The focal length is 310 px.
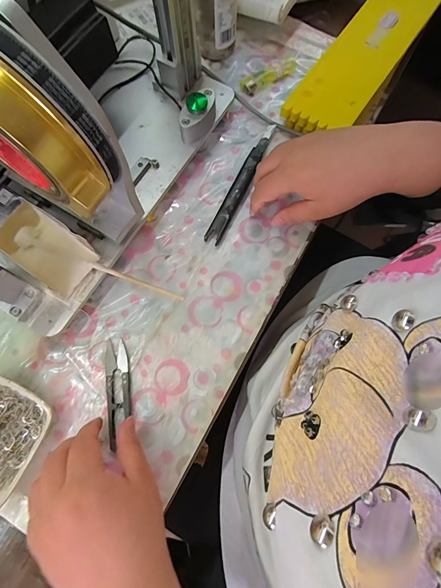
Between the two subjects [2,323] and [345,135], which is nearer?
[345,135]

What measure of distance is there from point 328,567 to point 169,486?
6.54 inches

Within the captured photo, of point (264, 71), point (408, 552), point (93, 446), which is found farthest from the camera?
point (264, 71)

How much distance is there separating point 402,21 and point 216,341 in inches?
19.81

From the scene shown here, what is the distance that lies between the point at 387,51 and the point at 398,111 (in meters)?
0.477

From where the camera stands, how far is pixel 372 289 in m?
0.225

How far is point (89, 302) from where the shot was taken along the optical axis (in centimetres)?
32.5

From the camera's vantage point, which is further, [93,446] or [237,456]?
[237,456]

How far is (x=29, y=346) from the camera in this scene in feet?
1.018

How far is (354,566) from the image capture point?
5.25 inches

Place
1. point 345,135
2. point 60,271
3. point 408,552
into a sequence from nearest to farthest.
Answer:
point 408,552
point 345,135
point 60,271

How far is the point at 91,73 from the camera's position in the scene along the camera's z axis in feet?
1.007

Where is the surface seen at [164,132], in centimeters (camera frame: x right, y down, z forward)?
(-6.5, -18.6, 35.9)

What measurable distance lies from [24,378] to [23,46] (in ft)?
0.876

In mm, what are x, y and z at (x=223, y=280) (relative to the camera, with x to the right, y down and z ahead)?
(3, -14, 330)

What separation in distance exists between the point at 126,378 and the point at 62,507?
113 millimetres

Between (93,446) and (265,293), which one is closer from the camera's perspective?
(93,446)

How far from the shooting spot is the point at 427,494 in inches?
5.14

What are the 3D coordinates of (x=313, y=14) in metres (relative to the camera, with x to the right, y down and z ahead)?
(0.126, -0.376, 0.419)

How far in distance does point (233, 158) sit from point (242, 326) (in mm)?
198

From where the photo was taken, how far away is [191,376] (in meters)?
0.302

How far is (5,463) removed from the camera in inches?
10.68

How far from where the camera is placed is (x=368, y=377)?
0.186m
